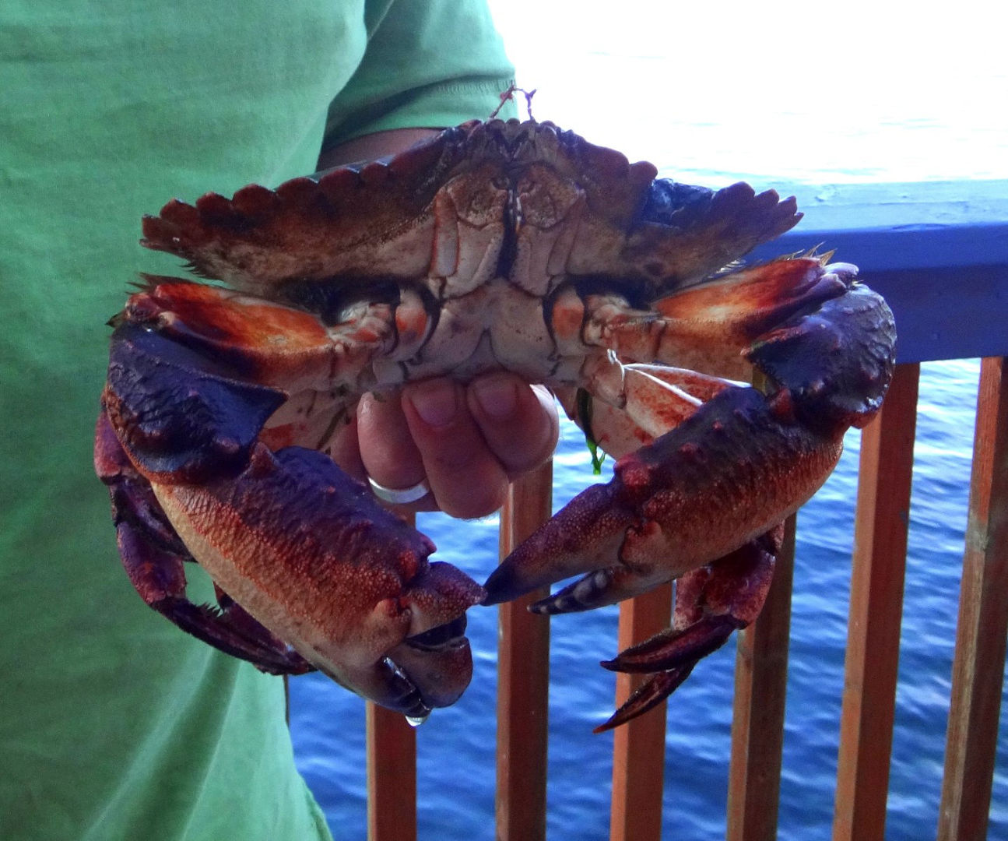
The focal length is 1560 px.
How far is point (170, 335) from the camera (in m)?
0.356
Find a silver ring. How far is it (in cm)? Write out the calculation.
Location: (400, 492)
Edge pixels: (371, 489), (430, 492)
Size in the image = √((430 − 371)² + (492 − 489)²) = 59 px
True size ≈ 1.8 cm
Depth = focal length × true size ÷ size in the image = 1560 × 1.8 ÷ 59 = 47.6 cm
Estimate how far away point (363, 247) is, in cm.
39.2
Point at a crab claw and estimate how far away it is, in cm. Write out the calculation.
Location: (675, 506)
Edge pixels: (487, 603), (837, 437)
Size in the image = √((837 − 487)² + (603 − 437)²) = 387 px
True size ≈ 8.8 cm
Depth = focal length × true size ÷ size in the image = 1560 × 8.8 ÷ 387 = 35.5 cm
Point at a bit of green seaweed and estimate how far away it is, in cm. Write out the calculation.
Location: (588, 430)
Edge pixels: (580, 388), (598, 475)
Size in the image = √((598 − 580)² + (475 − 388)²) = 89 px
True size ≈ 2.7 cm
Depth = focal length × true size ÷ size in the image = 1560 × 2.7 ÷ 89 = 47.3 cm
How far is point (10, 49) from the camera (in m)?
0.377
